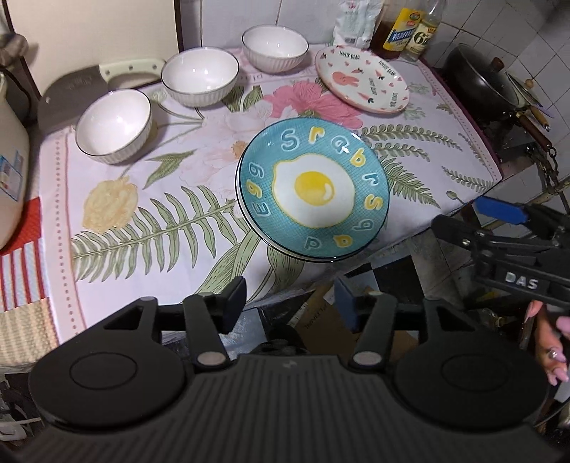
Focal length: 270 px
Measured from the camera, the farther of the floral cloth near 157,225 and the small ribbed bowl near 274,48 is the small ribbed bowl.
From the image, the width of the teal plate is estimated at 19.8 centimeters.
The teal plate appears at a camera distance of 35.1 centimeters.
In this image, the depth of the smaller white dark-rimmed bowl near 196,77 is roughly 37.9 centimeters.
